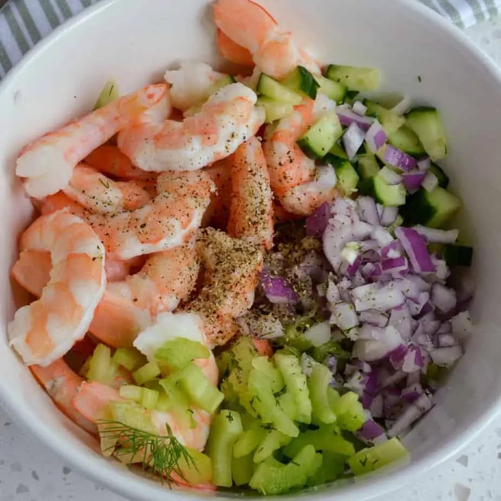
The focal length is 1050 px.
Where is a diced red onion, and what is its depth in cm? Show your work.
Pixel: (415, 249)
Opposite edges: (400, 226), (429, 272)
Size in pixels = √((429 - 400)² + (272 - 226)²) = 54 px
True size ≈ 2.2 cm
Depth = focal length · true size / size in pixels = 1050 · 2.2 / 54 = 42.8 cm
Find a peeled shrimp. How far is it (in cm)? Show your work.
Pixel: (61, 290)
Opposite edges: (42, 365), (76, 216)
Size in pixels = √((76 - 42)² + (365 - 216)²) = 153 px
True size ≈ 5.4 cm
Depth = focal length · true size / size in pixels = 1050 · 5.4 / 153 = 37.1 cm
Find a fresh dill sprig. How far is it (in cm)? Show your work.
Pixel: (148, 449)
Opposite edges: (99, 426), (197, 469)
Size in pixels = √((197 - 99)² + (469 - 426)²) = 107 px
True size ≈ 3.7 cm
Depth = focal length · true size / size in pixels = 1050 · 3.7 / 107 = 36.3 cm
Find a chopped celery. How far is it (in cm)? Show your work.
Pixel: (223, 445)
Opposite edges: (219, 486), (227, 410)
Size in pixels = √((227 - 219)² + (486 - 410)²) = 76 px
True size ≈ 2.8 cm
Depth = focal length · true size / size in pixels = 1050 · 2.8 / 76 = 38.7 cm
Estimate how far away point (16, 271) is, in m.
0.392
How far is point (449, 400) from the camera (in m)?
0.401
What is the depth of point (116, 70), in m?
0.435
